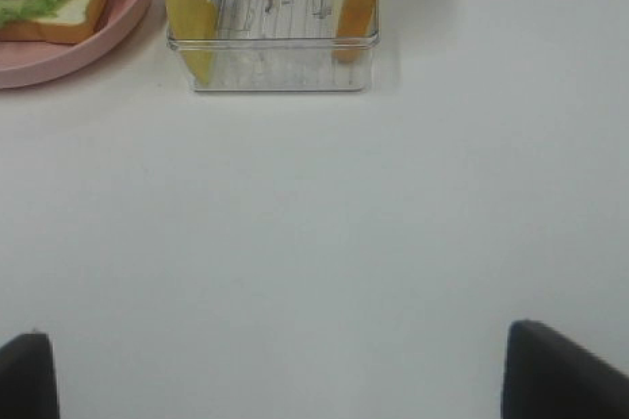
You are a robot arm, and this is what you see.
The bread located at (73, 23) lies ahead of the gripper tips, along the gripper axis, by 38 centimeters.
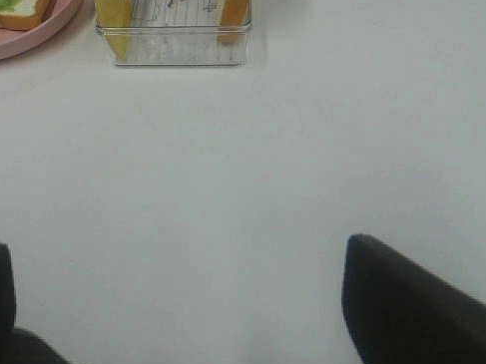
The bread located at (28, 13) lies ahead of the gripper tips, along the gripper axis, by 38 centimeters.
